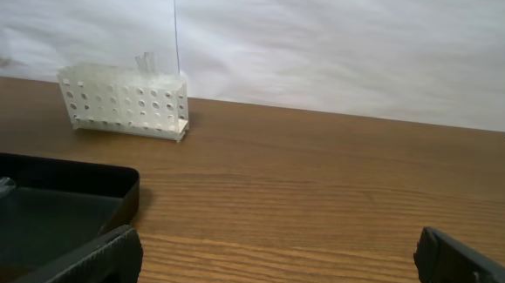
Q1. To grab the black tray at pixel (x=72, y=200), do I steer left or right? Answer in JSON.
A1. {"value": "left"}

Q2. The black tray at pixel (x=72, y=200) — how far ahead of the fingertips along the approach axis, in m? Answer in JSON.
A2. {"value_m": 0.190}

